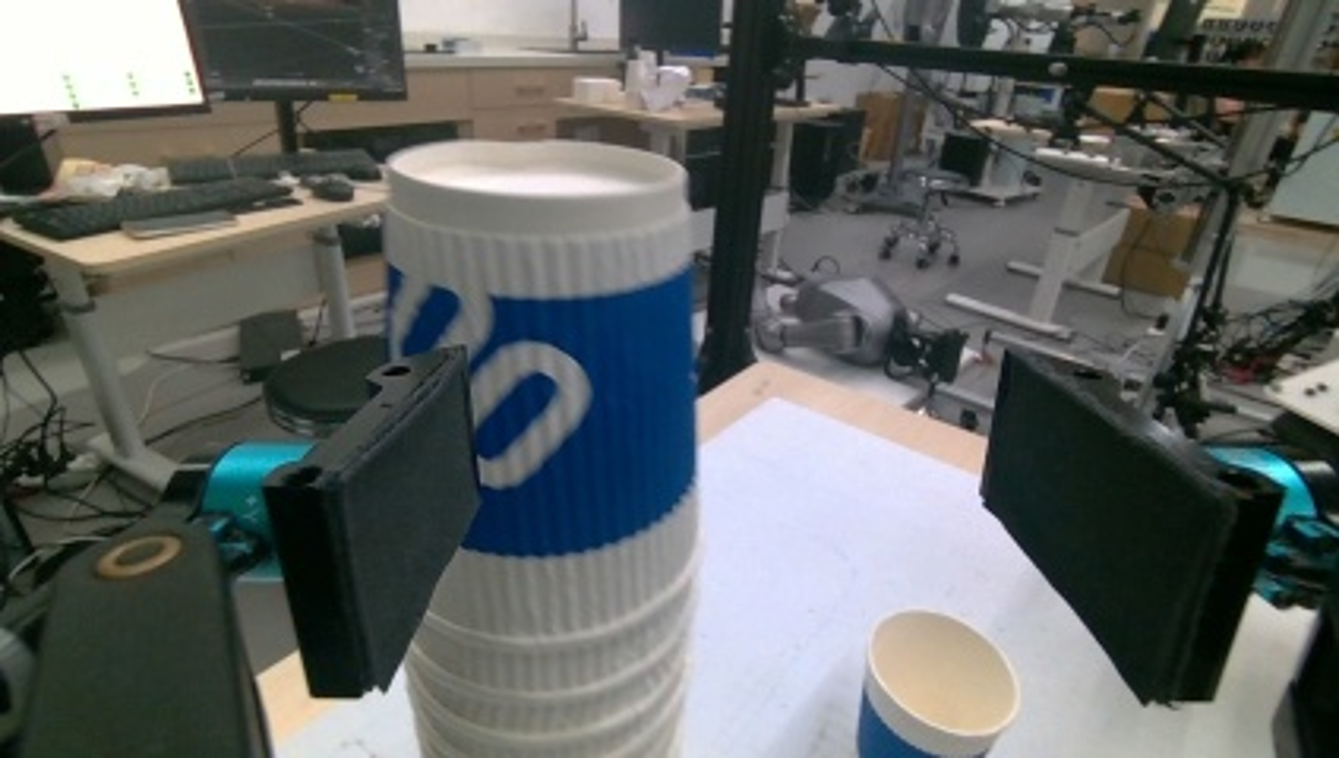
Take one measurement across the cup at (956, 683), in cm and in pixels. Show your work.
Real size ≈ 7.8 cm
Edge pixels: (866, 683), (1015, 683)
Apparent size = 1015 − 866 = 149 px
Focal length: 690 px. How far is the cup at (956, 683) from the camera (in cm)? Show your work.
Depth = focal length × real size / apparent size = 690 × 7.8 / 149 = 36.1 cm
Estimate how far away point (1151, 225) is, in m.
2.865
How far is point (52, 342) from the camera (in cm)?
214.1
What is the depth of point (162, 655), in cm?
5.1
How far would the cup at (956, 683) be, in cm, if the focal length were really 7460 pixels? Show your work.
Depth = focal length × real size / apparent size = 7460 × 7.8 / 149 = 390.5 cm
